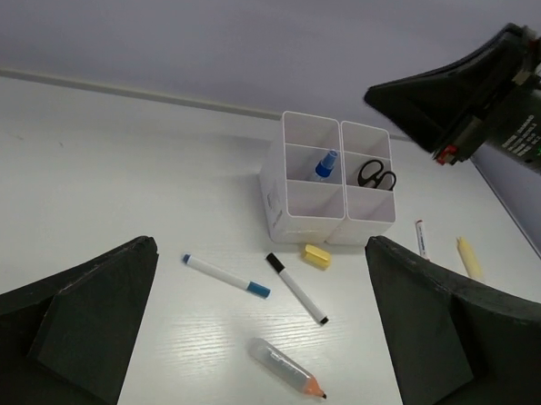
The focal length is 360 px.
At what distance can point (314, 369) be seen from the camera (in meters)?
0.432

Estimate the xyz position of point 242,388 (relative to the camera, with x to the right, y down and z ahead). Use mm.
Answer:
(-31, 206, 390)

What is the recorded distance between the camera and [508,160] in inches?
34.90

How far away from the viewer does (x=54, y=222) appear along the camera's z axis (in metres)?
0.435

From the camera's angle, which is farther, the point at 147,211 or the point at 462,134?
the point at 147,211

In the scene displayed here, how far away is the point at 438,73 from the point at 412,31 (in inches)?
19.06

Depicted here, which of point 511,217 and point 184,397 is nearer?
point 184,397

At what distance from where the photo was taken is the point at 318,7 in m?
0.608

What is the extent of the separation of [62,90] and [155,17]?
0.625 feet

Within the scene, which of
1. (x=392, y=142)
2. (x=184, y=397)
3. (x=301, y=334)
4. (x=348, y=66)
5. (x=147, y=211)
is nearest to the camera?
(x=184, y=397)

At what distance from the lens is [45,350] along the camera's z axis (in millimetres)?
80

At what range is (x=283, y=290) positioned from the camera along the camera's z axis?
0.486 metres

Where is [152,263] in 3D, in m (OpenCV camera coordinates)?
(-0.049, 0.025, 0.147)

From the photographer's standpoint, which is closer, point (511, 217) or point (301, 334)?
point (301, 334)

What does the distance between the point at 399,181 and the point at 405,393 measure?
679 millimetres

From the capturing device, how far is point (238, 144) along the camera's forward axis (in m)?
0.638

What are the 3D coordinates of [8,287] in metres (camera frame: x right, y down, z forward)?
(-0.277, 0.090, 0.374)

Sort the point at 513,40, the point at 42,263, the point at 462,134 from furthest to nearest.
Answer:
1. the point at 42,263
2. the point at 462,134
3. the point at 513,40

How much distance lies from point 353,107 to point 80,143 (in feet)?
1.834

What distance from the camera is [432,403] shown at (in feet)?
0.299

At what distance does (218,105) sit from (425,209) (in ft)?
1.536

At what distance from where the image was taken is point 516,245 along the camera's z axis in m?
0.743

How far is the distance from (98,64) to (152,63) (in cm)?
9.0
